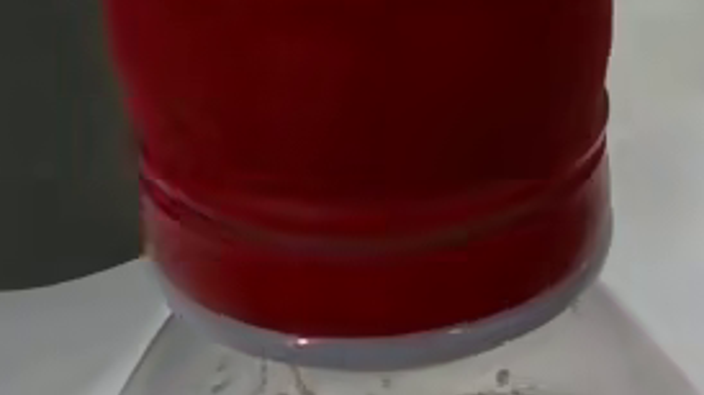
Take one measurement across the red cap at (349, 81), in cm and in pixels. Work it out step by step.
Physical size ≈ 2.8 cm
Opposite edges: (130, 95), (605, 66)
Apparent size = √((605 - 130)² + (95 - 66)²) = 476 px
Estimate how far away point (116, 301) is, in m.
0.38
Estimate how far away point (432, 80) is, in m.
0.05
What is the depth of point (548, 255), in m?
0.06
